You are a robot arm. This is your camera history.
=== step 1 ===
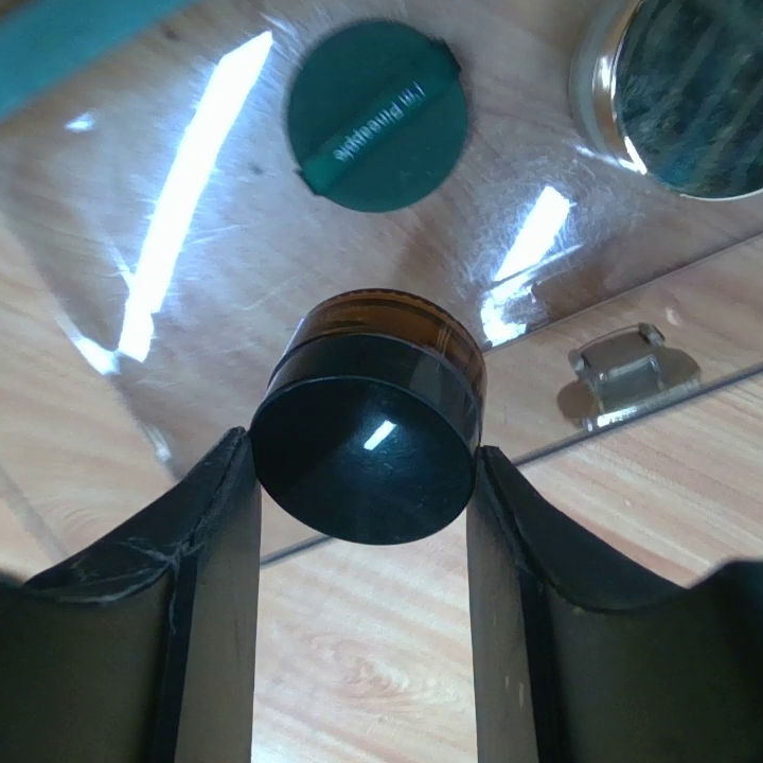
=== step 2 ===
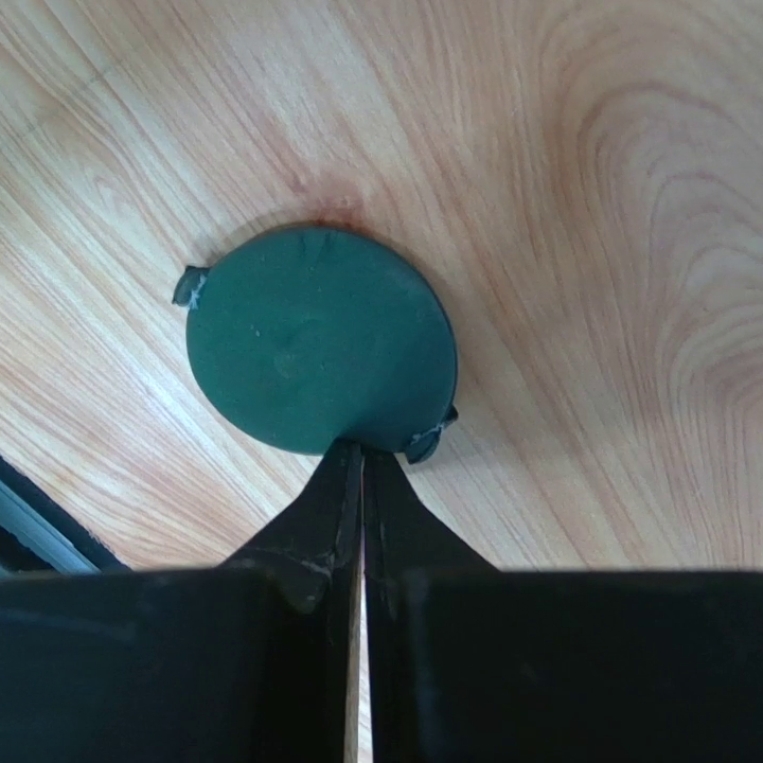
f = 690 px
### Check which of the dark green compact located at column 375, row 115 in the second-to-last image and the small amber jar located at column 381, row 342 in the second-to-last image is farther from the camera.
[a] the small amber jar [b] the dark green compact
b

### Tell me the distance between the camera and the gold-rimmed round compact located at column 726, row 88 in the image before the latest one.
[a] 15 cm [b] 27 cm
a

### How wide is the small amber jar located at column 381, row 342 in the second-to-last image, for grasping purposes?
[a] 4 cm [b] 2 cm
a

